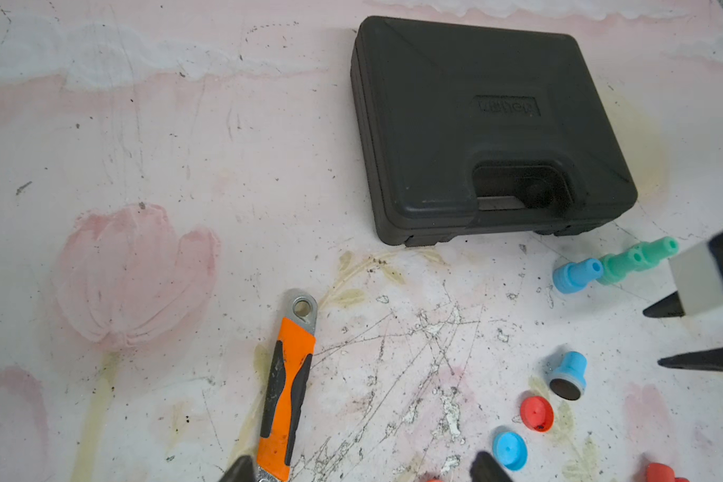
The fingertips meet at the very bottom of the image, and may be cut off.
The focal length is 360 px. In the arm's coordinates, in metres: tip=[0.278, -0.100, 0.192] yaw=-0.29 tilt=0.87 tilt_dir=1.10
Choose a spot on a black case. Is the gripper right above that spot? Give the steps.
Black case: at (489, 144)
Spot straight below the gripper: (314, 443)
Error right in the picture ≈ 0.126 m
Error up in the picture ≈ 0.211 m
Picture right, in the arm's axes = (cos(yaw), sin(yaw)) = (cos(-0.29), sin(-0.29)) = (0.958, -0.286)
Picture up, in the arm's axes = (-sin(yaw), cos(yaw)) = (0.286, 0.958)
Move = error right · picture right + error up · picture up = 0.126 · (0.958, -0.286) + 0.211 · (0.286, 0.958) = (0.181, 0.166) m
Goal = tip + move = (0.278, -0.100) + (0.181, 0.166) = (0.459, 0.066) m
Length of the move = √(0.181² + 0.166²) = 0.246 m
Lined up (within 0.02 m)? 0.246 ≥ 0.02, so no
